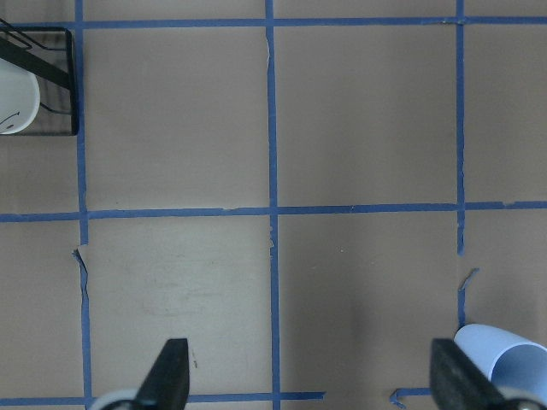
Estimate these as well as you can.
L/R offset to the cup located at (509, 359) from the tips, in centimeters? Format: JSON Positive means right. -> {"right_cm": 26.7}
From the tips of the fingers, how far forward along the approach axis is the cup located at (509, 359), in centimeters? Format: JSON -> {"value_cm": 30.2}
